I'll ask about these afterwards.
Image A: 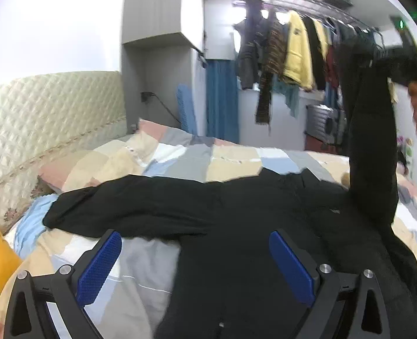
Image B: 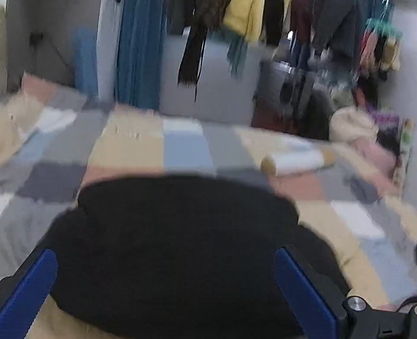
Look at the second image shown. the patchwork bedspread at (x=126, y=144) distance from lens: 89 centimeters
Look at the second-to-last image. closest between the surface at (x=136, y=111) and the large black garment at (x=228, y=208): the large black garment at (x=228, y=208)
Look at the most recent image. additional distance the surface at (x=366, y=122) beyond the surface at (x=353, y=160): 67 centimeters
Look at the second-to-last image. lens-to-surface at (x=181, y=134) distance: 105 centimeters
